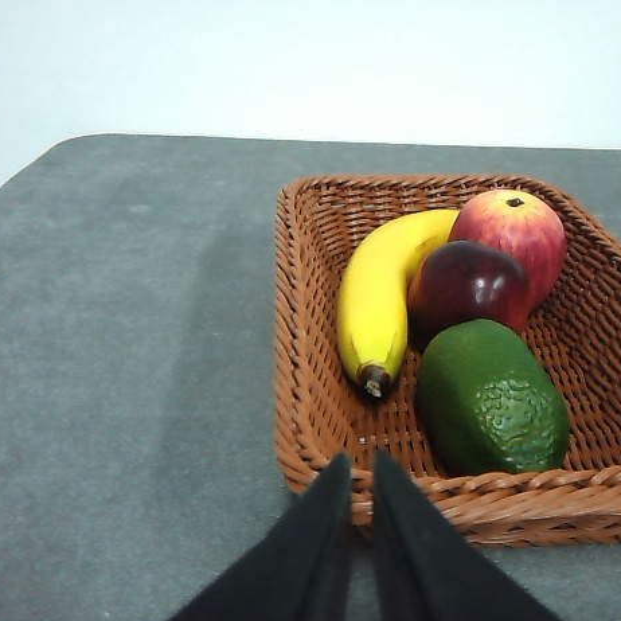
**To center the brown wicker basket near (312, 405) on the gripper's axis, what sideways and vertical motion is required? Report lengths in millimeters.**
20 millimeters to the left, 39 millimeters down

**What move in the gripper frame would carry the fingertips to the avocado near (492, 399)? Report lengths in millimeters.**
50 millimeters to the right, 41 millimeters down, 109 millimeters forward

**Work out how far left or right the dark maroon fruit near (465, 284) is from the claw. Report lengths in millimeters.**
51 millimeters to the right

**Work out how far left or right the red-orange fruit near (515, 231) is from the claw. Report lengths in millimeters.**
85 millimeters to the right

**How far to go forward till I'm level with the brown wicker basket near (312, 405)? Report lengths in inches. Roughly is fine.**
4 inches

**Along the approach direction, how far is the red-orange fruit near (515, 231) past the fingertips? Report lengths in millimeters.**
236 millimeters

